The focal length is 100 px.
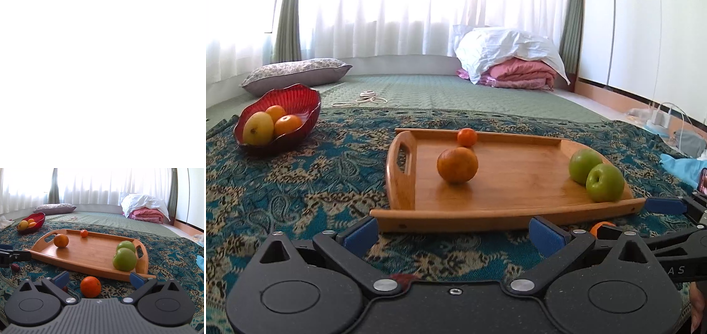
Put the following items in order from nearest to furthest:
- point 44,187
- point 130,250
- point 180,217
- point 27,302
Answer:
point 27,302
point 130,250
point 180,217
point 44,187

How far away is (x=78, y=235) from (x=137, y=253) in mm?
265

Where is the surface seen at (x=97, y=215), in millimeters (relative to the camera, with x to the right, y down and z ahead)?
(-52, -475, 1253)

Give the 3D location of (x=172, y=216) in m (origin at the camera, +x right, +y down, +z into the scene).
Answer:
(1.234, -0.572, 1.297)

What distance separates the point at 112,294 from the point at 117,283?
32 mm

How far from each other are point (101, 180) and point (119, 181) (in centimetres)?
30.0

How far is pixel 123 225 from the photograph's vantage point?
781mm

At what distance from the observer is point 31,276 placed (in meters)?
0.18

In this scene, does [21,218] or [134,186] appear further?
[134,186]

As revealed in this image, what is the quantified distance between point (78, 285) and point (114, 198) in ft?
5.40

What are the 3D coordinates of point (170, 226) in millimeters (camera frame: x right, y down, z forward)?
(1036, -361, 1185)

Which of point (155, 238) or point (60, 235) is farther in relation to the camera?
point (155, 238)

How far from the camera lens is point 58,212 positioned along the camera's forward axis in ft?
4.14

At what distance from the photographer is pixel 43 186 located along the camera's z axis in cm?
123.8

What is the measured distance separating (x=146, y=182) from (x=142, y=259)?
1.72m

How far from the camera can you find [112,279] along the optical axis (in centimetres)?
21.3

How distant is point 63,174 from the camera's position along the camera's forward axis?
4.462ft

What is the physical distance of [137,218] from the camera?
120.8cm

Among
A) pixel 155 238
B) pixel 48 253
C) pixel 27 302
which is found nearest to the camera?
pixel 27 302

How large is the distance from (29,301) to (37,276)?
0.18 meters

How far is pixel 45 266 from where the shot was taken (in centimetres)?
23.0

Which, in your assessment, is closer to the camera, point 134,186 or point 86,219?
point 86,219

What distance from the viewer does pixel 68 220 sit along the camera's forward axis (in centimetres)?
83.1
